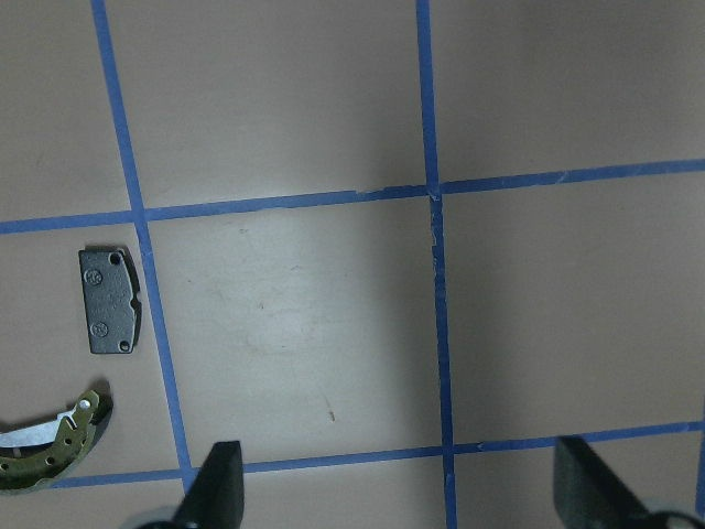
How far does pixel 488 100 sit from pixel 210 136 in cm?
21.9

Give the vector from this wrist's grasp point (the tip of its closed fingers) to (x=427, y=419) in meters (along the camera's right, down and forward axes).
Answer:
(0.053, 0.081, 0.302)

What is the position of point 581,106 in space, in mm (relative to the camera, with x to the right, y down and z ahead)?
(177, -126, 401)

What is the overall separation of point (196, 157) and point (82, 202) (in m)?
0.101

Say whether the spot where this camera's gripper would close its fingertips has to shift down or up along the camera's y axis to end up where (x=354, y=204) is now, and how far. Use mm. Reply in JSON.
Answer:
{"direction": "up", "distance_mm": 108}

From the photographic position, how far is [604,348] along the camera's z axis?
17.68 inches

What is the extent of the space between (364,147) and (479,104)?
0.315 feet

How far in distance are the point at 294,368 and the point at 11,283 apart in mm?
247

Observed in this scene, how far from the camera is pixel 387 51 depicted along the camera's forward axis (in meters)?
0.389

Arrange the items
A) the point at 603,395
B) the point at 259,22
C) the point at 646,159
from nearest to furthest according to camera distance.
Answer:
1. the point at 259,22
2. the point at 646,159
3. the point at 603,395

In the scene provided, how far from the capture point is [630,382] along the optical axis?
0.457m

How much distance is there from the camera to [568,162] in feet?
1.349

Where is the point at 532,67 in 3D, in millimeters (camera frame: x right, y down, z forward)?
(137, -154, 394)

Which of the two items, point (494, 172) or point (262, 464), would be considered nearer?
point (494, 172)

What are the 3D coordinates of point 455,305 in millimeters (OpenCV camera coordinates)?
(86, 34, 437)

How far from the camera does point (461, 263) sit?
429 mm

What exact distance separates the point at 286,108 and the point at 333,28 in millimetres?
69

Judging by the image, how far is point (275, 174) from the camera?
0.409 metres

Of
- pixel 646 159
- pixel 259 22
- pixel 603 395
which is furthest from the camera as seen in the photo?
pixel 603 395

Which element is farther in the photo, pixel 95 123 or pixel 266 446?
pixel 266 446

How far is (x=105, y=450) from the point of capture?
463 millimetres

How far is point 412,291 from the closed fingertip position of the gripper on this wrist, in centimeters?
27.8

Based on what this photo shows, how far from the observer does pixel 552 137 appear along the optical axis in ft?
1.333

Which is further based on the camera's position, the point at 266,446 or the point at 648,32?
the point at 266,446

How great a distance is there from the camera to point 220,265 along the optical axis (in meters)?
0.425

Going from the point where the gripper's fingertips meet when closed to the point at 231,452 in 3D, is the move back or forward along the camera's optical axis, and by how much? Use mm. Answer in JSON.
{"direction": "back", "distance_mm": 24}

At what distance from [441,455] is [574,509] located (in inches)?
14.06
